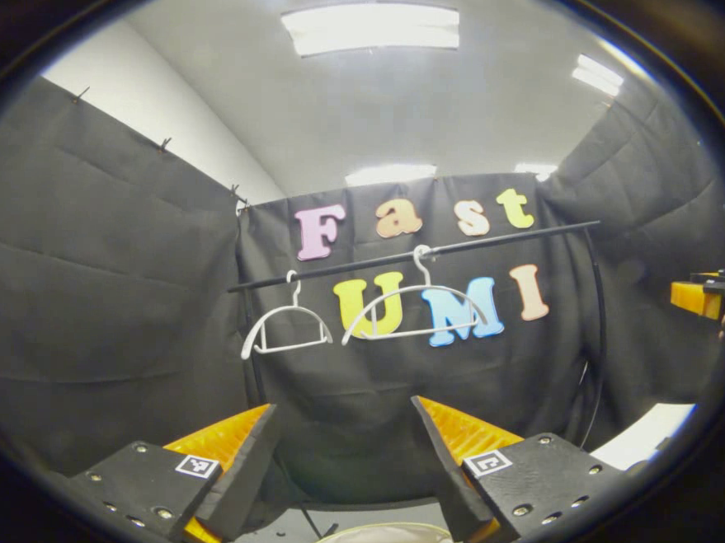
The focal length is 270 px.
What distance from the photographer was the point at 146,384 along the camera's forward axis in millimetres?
594

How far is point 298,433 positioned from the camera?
0.990 metres

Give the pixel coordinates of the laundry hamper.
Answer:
(341, 535)

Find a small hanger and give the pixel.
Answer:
(285, 329)

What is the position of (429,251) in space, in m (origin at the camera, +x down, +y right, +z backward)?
(-0.048, 0.144, -0.552)

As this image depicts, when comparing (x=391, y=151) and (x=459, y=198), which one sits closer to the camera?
(x=459, y=198)

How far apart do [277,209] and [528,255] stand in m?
1.412

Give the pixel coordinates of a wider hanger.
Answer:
[415, 308]

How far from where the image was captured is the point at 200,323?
957 mm

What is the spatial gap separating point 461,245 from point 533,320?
0.838 m

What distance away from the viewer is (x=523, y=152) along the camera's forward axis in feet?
8.250

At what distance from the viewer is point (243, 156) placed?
243.4 centimetres

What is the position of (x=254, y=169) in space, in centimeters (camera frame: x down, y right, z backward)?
(-135.0, -121.9, -264.3)

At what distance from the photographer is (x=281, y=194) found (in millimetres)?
3371

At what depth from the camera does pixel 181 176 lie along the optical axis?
1011mm

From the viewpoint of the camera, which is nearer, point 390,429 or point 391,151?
point 390,429

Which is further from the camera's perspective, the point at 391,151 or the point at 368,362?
the point at 391,151

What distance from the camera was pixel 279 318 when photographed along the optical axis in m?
1.206

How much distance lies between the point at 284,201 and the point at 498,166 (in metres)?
2.851

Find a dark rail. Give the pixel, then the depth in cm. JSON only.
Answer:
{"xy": [385, 261], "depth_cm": 58.0}

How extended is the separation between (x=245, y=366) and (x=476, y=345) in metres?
1.105
